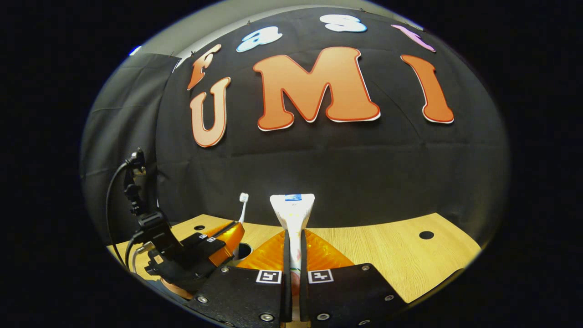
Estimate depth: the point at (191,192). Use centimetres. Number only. 62.7
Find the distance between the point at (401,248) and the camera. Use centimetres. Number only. 23.9
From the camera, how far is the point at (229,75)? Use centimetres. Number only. 43.0
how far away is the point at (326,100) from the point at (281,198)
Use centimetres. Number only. 32.5
